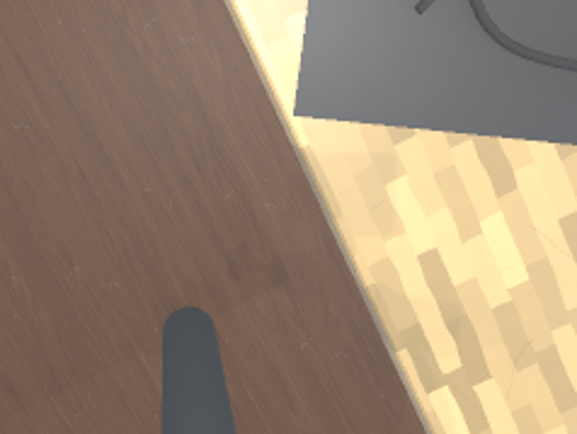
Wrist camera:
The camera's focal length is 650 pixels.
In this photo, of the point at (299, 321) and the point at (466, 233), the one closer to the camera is the point at (466, 233).
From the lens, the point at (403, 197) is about 436 millimetres away.
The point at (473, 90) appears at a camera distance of 430 millimetres.
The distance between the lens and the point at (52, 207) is 1016 millimetres.
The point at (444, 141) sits 433 millimetres from the camera.
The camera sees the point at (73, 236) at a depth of 1032 millimetres.
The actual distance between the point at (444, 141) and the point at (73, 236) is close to 753 millimetres.
